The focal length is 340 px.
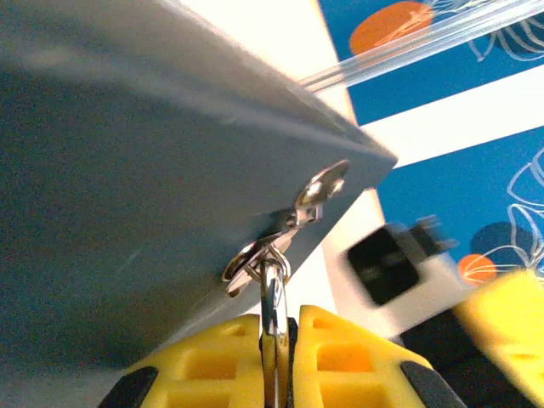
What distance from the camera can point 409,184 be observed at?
670mm

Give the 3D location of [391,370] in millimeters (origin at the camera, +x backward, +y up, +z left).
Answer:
(-61, -31, -22)

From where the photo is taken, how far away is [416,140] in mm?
678

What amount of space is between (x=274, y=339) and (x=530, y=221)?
2.281 feet

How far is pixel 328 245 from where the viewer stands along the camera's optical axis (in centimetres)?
70.5

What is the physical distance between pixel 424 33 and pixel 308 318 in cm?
75.5

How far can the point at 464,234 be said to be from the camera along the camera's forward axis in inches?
24.54

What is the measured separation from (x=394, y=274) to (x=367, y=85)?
622mm

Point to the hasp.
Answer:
(319, 191)

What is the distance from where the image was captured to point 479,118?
0.64 m

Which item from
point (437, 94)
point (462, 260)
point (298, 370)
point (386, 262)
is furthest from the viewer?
point (437, 94)

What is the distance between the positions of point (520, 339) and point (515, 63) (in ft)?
2.38

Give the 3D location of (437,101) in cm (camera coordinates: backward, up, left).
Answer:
(-67.4, 20.7, -33.5)

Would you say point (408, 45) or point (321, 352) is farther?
point (408, 45)

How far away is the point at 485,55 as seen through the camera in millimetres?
654

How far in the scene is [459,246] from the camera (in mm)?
623

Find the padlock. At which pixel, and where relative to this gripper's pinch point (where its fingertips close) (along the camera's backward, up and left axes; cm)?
(270, 293), offset (1.9, 1.5, 0.2)

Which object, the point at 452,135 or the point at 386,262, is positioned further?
the point at 452,135

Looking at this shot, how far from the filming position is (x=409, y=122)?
2.258 feet
